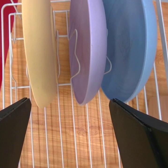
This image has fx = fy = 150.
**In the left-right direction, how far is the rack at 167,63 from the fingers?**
Close to 16.2 cm right.

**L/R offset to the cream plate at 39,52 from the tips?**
3.2 cm left, more or less.

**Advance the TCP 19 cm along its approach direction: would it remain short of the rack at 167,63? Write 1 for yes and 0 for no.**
0

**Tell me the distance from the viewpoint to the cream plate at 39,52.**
It's roughly 16.2 cm from the lens.

